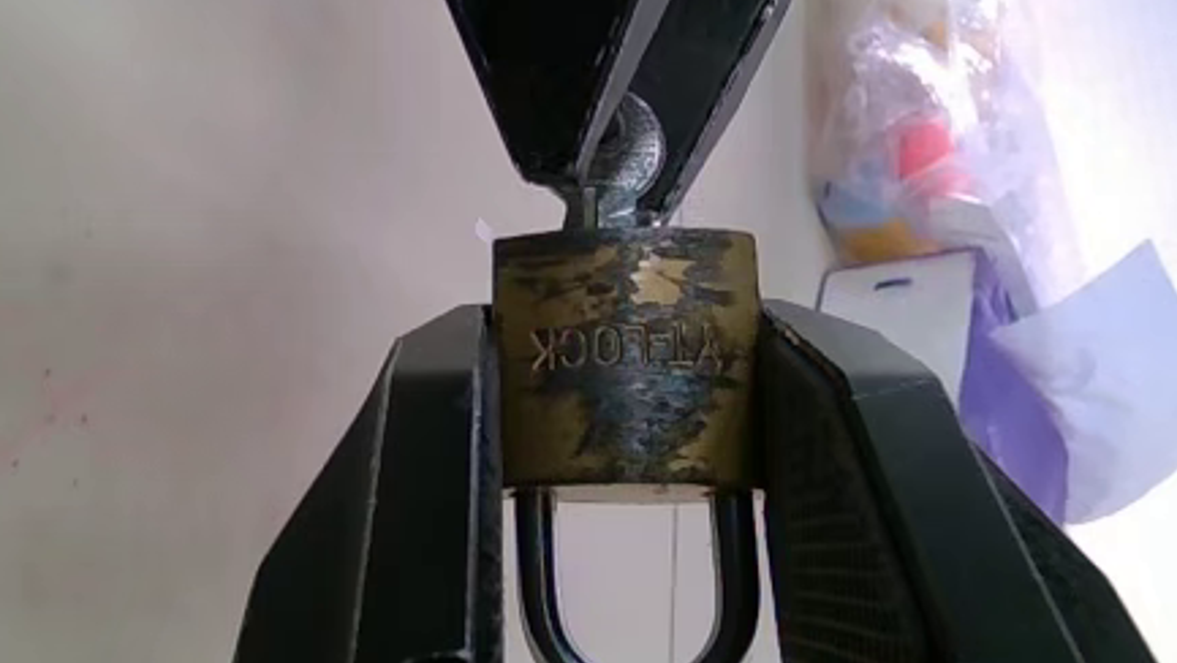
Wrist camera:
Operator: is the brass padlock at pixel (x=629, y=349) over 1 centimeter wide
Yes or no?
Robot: yes
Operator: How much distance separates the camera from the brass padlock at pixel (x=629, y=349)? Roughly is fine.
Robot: 4 inches
